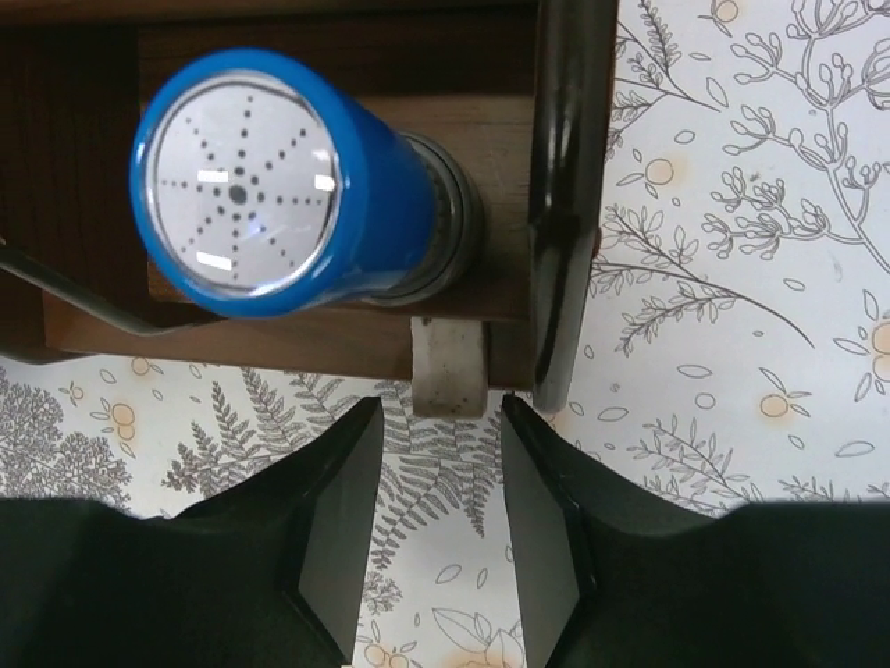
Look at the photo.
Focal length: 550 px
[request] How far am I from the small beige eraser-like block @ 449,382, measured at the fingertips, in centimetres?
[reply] 1.3 cm
